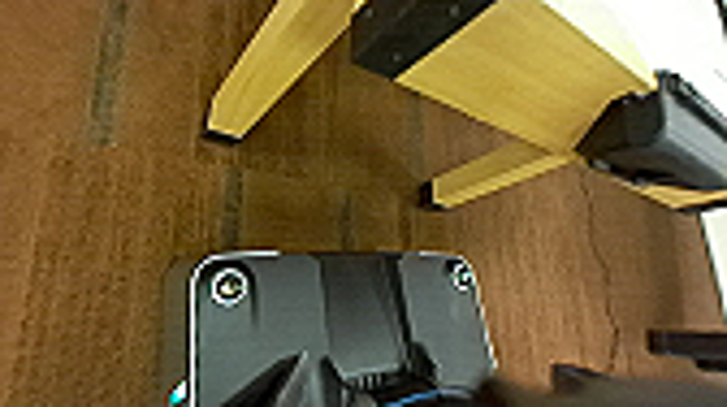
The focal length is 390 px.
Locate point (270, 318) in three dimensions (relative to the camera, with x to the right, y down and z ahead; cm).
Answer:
(-15.6, 19.2, 65.9)

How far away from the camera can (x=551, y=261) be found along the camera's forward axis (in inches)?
64.97

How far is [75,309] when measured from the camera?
748 mm

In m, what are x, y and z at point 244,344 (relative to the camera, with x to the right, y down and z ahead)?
(-0.190, 0.224, 0.627)

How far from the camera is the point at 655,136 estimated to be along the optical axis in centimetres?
38.8

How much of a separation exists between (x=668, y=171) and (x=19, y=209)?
1.05m

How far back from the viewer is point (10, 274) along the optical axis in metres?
0.71

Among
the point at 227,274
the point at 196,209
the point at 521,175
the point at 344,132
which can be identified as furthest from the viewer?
the point at 344,132

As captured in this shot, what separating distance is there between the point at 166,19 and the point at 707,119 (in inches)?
42.34

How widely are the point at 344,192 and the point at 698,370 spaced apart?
227.8 cm

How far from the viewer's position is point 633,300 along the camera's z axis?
1950mm

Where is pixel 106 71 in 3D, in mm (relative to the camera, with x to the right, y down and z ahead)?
(-566, -292, 863)

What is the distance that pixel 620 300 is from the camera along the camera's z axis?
1881 millimetres

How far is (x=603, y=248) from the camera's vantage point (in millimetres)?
1899

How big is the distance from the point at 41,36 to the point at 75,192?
0.34 metres

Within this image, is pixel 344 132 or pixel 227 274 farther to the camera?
pixel 344 132

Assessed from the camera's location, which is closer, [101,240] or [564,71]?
[564,71]

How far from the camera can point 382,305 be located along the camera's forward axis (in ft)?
2.69

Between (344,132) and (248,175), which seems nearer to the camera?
(248,175)

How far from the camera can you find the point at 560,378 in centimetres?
11.1

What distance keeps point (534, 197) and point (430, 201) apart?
680 mm

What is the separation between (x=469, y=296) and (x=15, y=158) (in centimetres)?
98.3

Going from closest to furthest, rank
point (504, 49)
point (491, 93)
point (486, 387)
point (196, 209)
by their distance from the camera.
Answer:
point (486, 387) → point (504, 49) → point (491, 93) → point (196, 209)
